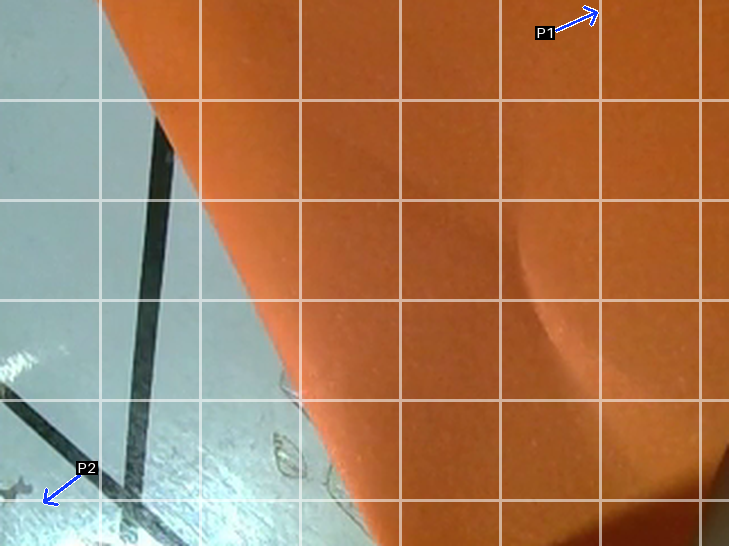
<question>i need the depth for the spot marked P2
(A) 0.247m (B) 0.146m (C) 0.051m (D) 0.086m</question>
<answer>(B)</answer>
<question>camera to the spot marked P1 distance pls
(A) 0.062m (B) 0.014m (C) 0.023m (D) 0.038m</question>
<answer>(A)</answer>
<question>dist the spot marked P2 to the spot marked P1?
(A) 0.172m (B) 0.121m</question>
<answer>(B)</answer>
